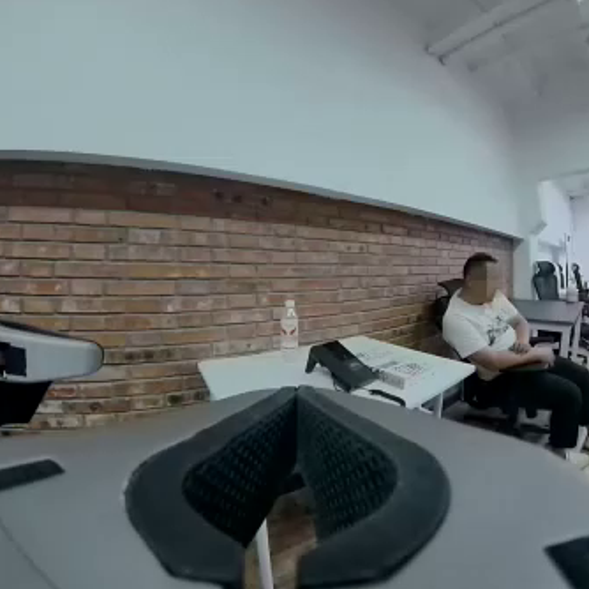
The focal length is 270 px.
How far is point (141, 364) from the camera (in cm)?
82.9
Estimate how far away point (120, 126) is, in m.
0.713
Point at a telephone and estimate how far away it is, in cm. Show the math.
Position in the image: (342, 365)
Endpoints: (311, 351), (373, 381)
Span in pixels = sqrt((373 - 311)^2 + (381 - 351)^2) = 69 px
True span ≈ 20.6 cm
Distance = focal length * true span / span in pixels = 270 * 20.6 / 69 = 80.6 cm
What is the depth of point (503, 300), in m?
1.320
